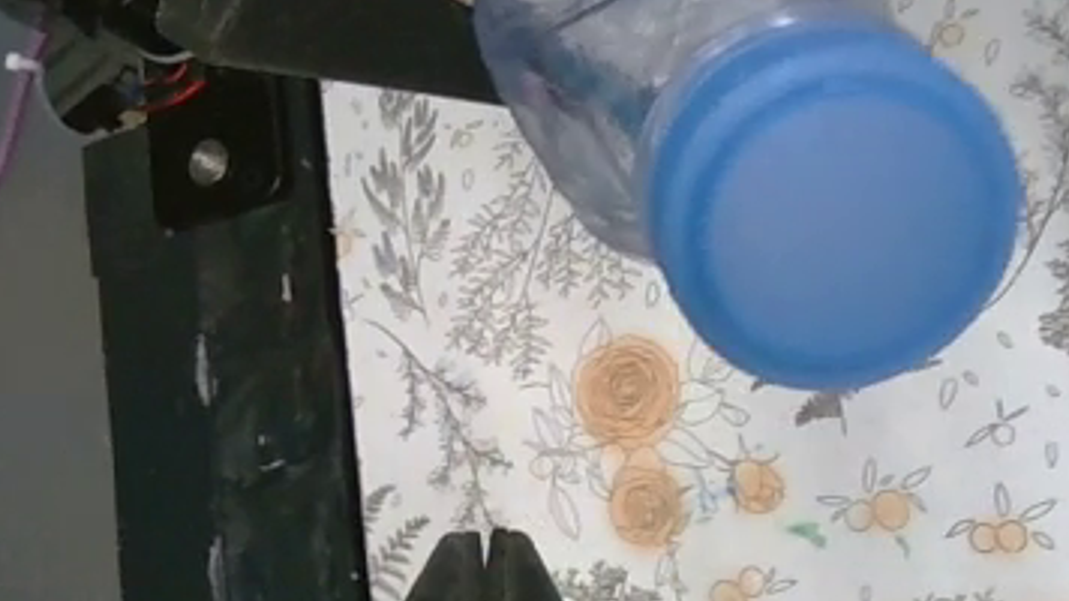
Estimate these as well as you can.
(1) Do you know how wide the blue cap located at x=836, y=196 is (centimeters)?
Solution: Close to 3.1 centimeters.
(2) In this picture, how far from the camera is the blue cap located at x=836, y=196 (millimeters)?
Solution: The depth is 104 millimeters.
